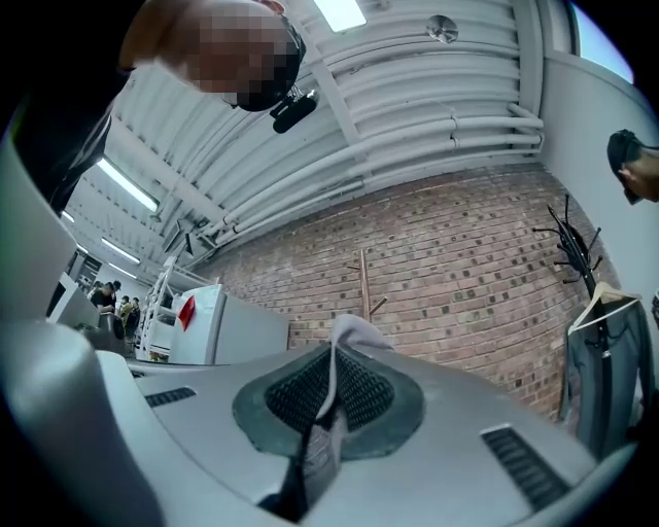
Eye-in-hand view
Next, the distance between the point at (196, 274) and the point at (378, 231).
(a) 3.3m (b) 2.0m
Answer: a
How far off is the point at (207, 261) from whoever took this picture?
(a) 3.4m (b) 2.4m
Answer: b
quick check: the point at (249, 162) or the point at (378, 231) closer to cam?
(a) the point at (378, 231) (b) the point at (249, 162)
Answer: a
